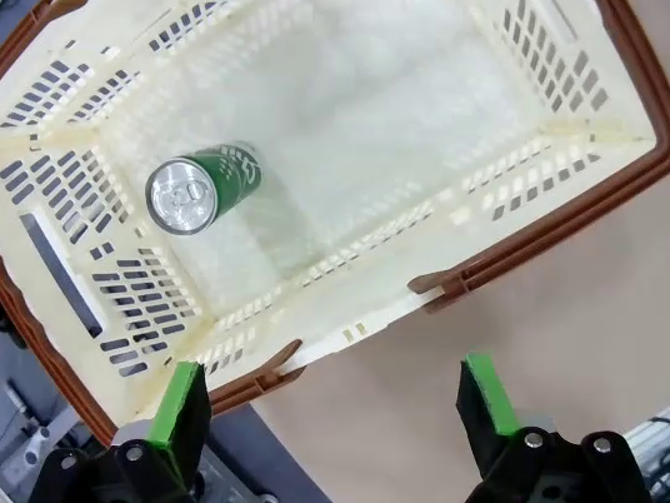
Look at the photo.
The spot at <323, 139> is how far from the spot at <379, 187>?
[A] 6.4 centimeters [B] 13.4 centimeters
A
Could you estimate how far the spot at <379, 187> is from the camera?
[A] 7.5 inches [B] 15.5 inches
B
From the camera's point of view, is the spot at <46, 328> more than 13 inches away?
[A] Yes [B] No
B
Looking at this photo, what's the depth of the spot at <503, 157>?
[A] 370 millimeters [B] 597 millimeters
A
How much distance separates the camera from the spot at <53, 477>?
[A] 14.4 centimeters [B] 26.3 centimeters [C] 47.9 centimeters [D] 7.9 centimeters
D
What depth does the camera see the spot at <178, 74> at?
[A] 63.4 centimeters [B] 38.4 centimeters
B
